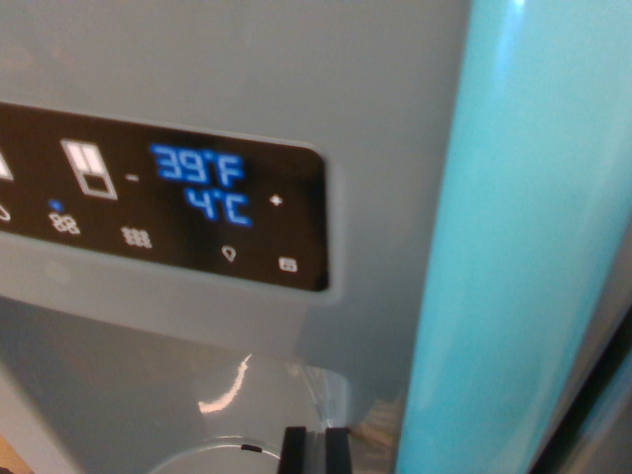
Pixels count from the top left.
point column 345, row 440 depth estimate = 5.4 inches
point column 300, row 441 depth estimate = 5.4 inches
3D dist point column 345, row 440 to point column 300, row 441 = 0.4 inches
